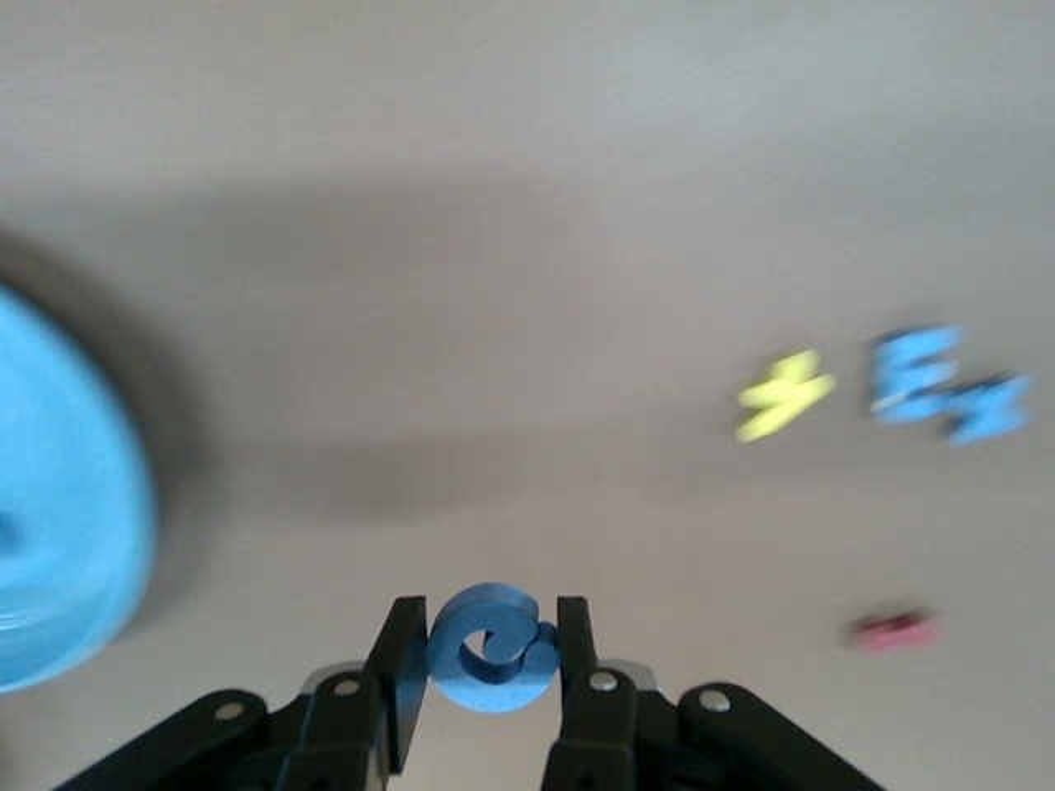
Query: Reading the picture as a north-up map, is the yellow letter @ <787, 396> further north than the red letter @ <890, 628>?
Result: yes
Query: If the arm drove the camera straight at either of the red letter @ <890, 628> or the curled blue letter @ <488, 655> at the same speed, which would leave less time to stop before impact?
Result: the curled blue letter
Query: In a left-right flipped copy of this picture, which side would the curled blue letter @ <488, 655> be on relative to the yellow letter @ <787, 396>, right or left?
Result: right
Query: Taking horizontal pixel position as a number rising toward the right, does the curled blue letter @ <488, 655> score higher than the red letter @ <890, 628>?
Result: no
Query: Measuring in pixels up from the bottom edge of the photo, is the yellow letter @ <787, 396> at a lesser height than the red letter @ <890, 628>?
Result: no
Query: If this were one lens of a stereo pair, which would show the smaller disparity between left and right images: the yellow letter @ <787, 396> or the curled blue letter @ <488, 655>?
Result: the yellow letter
